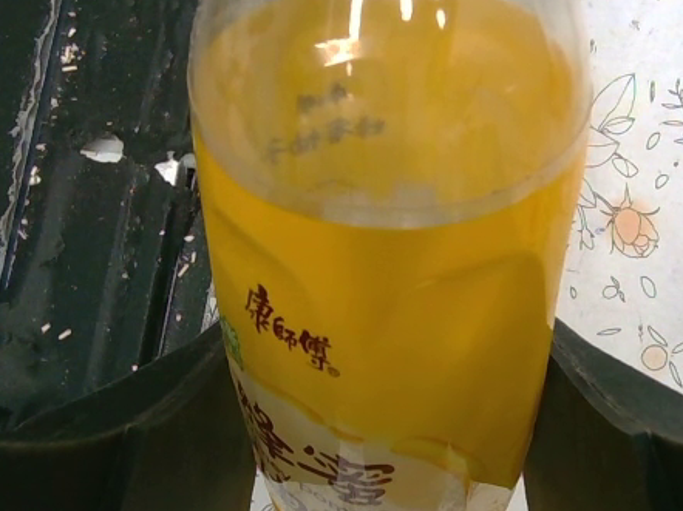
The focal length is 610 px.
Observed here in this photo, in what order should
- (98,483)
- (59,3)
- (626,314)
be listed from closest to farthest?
(98,483), (626,314), (59,3)

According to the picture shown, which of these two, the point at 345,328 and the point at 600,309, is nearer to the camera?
the point at 345,328

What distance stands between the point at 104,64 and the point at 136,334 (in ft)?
0.365

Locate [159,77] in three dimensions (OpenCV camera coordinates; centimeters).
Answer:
(-7.4, -7.3, 25.2)

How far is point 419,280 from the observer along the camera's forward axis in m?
0.070

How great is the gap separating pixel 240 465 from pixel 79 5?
21.9 centimetres

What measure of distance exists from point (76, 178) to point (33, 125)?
0.093 ft

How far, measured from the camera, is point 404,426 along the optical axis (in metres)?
0.086

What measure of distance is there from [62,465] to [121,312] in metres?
0.201

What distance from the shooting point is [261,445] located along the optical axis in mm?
108

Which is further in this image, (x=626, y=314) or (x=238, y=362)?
(x=626, y=314)

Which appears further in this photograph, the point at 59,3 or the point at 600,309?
the point at 59,3

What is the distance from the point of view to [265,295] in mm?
77

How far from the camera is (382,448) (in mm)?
89

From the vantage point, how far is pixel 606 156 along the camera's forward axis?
8.54 inches

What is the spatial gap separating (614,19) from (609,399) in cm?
18.7

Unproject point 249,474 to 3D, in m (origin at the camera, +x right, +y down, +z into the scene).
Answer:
(-0.018, 0.044, 0.126)

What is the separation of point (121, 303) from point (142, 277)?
0.043 feet

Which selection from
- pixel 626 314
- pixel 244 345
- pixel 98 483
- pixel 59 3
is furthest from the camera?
pixel 59 3

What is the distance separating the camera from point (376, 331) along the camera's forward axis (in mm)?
74

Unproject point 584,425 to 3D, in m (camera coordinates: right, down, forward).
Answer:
(0.036, 0.025, 0.087)

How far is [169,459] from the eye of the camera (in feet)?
0.274

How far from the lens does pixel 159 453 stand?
0.080 metres
